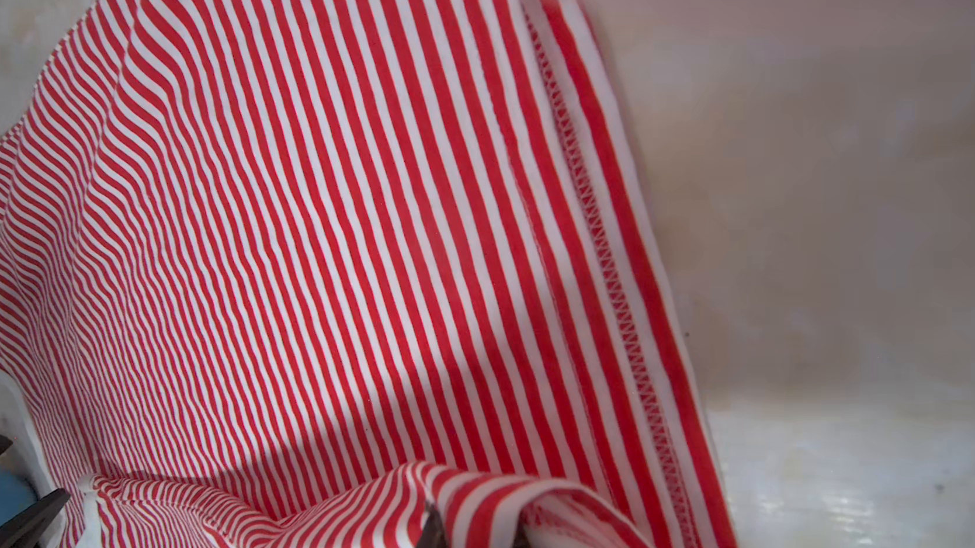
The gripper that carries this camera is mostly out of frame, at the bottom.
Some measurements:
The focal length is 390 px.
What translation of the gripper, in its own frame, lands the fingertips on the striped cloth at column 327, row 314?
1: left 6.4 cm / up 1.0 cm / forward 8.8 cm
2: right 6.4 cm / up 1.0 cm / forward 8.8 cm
1

